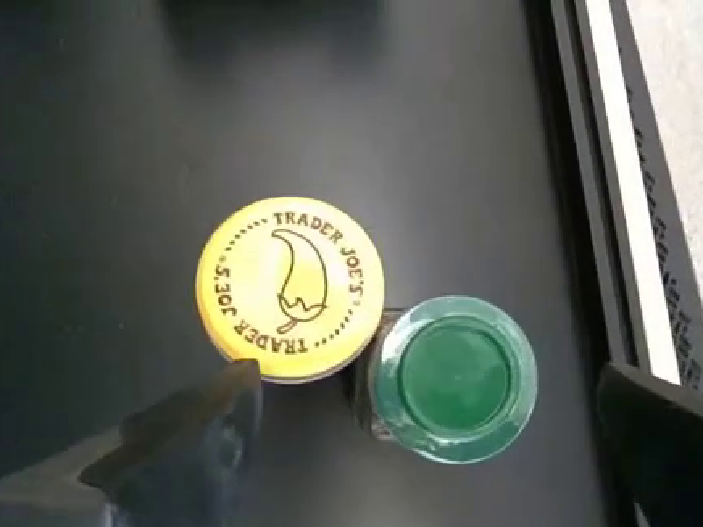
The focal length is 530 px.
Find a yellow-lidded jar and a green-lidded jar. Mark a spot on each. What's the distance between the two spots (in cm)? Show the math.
Yellow-lidded jar: at (289, 282), depth ≈ 13.4 cm
Green-lidded jar: at (447, 377), depth ≈ 12.5 cm
Offset in the image plane ≈ 4.6 cm
Depth offset = 13.4 - 12.5 = 0.9 cm
Distance = √(offset in the image plane² + depth offset²) = √(4.6² + 0.9²) = 4.7 cm
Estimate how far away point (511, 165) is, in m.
0.279
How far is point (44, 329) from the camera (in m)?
0.233
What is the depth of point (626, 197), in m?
0.264
